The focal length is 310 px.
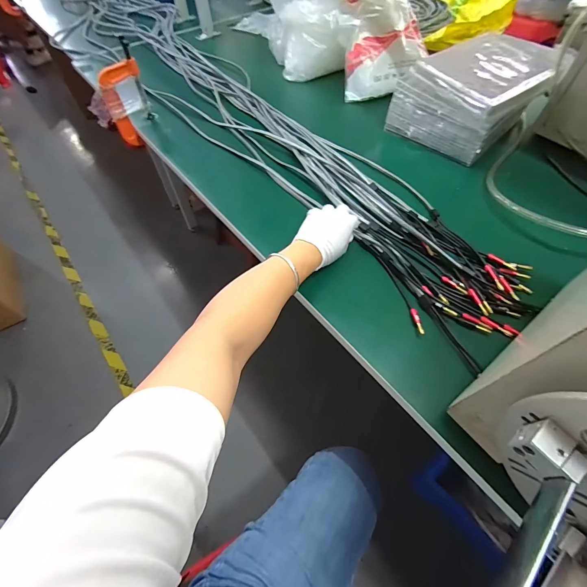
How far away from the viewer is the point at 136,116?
0.758m

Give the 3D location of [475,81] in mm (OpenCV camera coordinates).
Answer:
(408, -474, 684)

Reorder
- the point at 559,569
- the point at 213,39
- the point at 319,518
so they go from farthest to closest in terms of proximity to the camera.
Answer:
the point at 213,39 → the point at 319,518 → the point at 559,569

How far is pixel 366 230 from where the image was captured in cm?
52.7

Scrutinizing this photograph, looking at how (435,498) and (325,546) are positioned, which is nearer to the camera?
(325,546)

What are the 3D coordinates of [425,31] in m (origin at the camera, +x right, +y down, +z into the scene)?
(0.430, -0.855, 0.998)

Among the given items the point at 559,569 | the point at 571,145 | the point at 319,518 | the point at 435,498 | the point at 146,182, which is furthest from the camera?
the point at 146,182

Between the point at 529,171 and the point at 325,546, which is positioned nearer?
the point at 325,546

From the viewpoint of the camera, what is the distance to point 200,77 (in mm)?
865

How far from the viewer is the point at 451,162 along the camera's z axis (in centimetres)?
66.8

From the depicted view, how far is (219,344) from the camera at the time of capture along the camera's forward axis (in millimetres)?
282

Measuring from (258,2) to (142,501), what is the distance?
1726mm

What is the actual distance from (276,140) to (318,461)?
684 millimetres

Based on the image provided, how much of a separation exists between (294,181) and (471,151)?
368mm

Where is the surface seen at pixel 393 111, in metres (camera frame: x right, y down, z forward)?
(0.228, -0.413, 0.696)

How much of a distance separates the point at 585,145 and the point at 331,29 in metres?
0.640

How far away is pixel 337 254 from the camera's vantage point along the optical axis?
1.584ft

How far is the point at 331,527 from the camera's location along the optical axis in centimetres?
49.3

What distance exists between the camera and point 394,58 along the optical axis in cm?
77.0

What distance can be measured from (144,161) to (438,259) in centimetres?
174.5

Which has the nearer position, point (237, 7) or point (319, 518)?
point (319, 518)

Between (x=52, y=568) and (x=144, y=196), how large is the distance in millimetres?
1831

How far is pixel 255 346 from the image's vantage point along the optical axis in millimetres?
341
